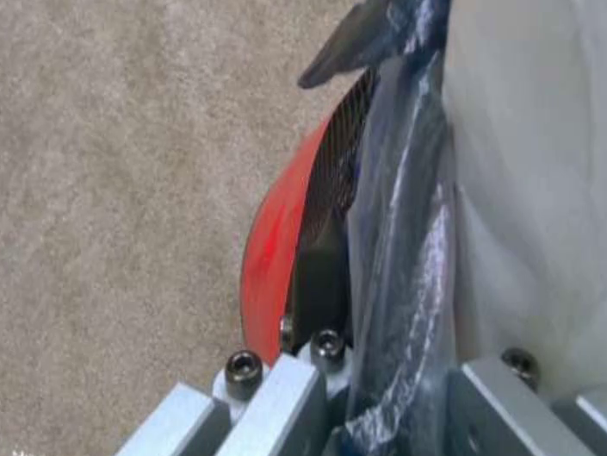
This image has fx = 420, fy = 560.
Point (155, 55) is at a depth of 47.6 centimeters.
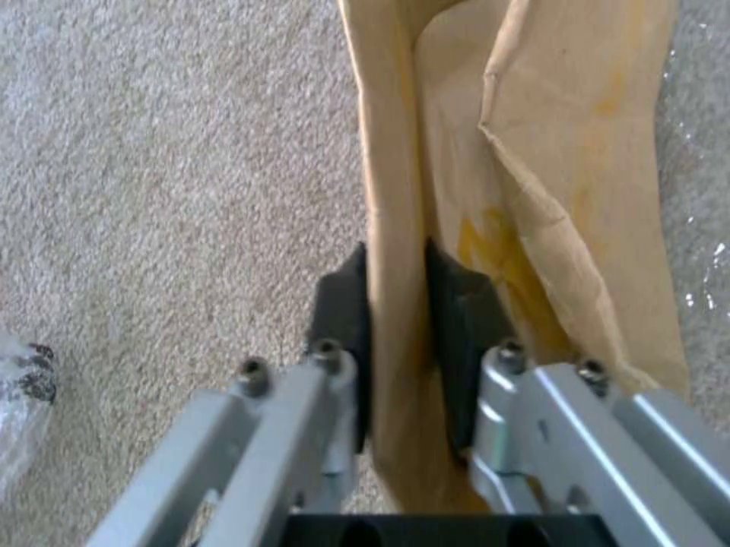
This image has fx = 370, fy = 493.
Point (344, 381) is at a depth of 7.9 centimeters.
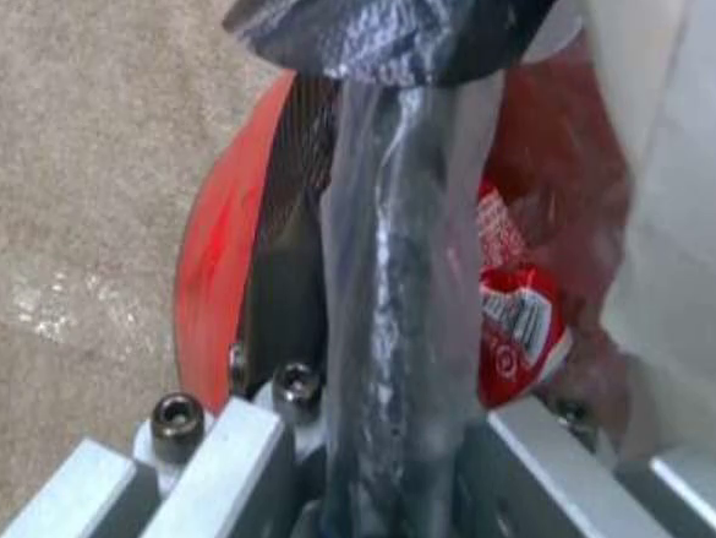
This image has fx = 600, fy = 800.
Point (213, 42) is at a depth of 49.7 centimeters.
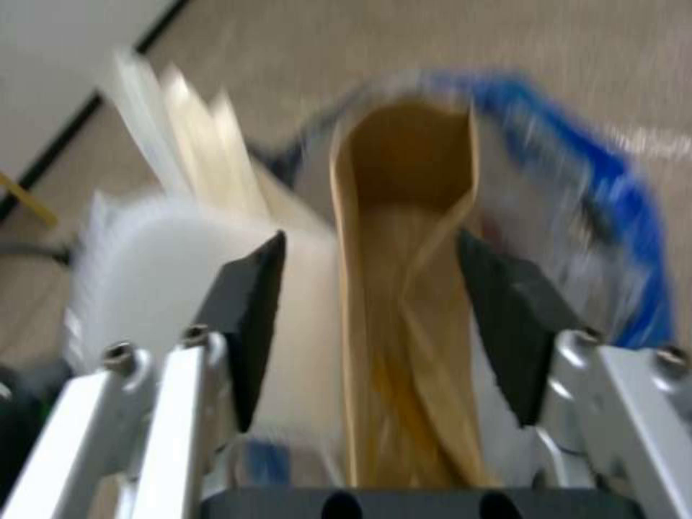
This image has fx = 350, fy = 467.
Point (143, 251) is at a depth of 16.3 centimeters.
